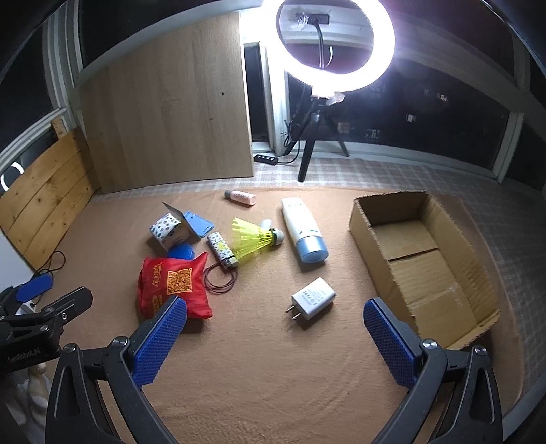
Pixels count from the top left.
If a torch held at the camera lights two identical objects, which ends up lit more weakly, the white charger or the pink bottle near <241, 197>? Answer: The pink bottle
If the photo were rotated 360 degrees, which side would the patterned box near <167, 231> end up on, left or right? Answer: Left
Pulling the red drawstring bag near <172, 283> to centre it in the picture: is the trailing edge its right or left side? Answer: Left
